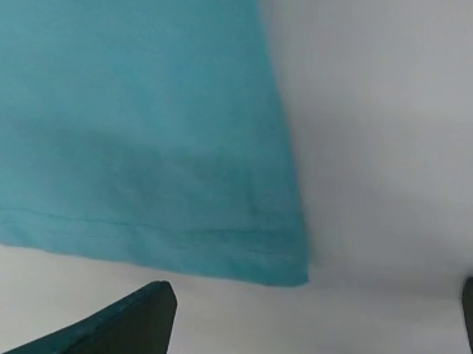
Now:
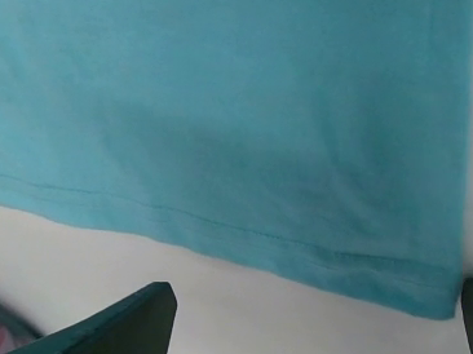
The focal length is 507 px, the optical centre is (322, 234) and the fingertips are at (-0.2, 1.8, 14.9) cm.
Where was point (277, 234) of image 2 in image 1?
[124, 221]
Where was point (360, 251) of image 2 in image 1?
[205, 227]
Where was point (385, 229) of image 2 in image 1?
[224, 202]
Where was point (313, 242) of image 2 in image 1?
[159, 224]
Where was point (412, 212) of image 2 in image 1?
[246, 182]
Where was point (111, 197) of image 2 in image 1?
out of view
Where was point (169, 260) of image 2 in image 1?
[22, 264]
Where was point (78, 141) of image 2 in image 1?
out of view
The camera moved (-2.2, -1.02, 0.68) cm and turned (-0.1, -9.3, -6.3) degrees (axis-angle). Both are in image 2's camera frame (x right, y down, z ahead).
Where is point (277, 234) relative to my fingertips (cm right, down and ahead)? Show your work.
In image 1: (124, 221)
Lens distortion: small
With the camera's turn undone = (124, 221) rotated by (0.1, 9.3, 6.3) degrees = (216, 205)
Parallax in x = 216 - 277 = -61 px
Pixels from centre = 216 - 322 = -106 px
Depth = (focal length · move right - pixels from centre · move ahead) / parallax = (507 · (-2.2) - (-106) · 0.68) / (-61) = (-1115.4 - (-72.08)) / (-61) = -1043.32 / (-61) = 17.1 cm
Right of the camera = (x - centre x) · depth / focal length = (277 - 322) · 17.1 / 507 = -1.5 cm
Down from the camera = (y - centre y) · depth / focal length = (234 - 234) · 17.1 / 507 = 0.0 cm
From the fingertips = (right, down, depth) - fingertips = (-1.5, 0.0, 17.1) - (-0.2, 1.8, 14.9) = (-1.3, -1.8, 2.2) cm
Between the fingers? no
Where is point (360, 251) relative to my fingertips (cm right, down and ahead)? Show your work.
In image 1: (205, 227)
Lens distortion: small
With the camera's turn undone = (205, 227) rotated by (0.1, 9.3, 6.3) degrees = (291, 218)
Parallax in x = 291 - 360 = -69 px
Pixels from centre = 291 - 322 = -31 px
Depth = (focal length · move right - pixels from centre · move ahead) / parallax = (507 · (-2.2) - (-31) · 0.68) / (-69) = (-1115.4 - (-21.08)) / (-69) = -1094.32 / (-69) = 15.9 cm
Right of the camera = (x - centre x) · depth / focal length = (360 - 322) · 15.9 / 507 = 1.2 cm
Down from the camera = (y - centre y) · depth / focal length = (251 - 234) · 15.9 / 507 = 0.5 cm
From the fingertips = (right, down, depth) - fingertips = (1.2, 0.5, 15.9) - (-0.2, 1.8, 14.9) = (1.4, -1.3, 1.0) cm
Between the fingers? no
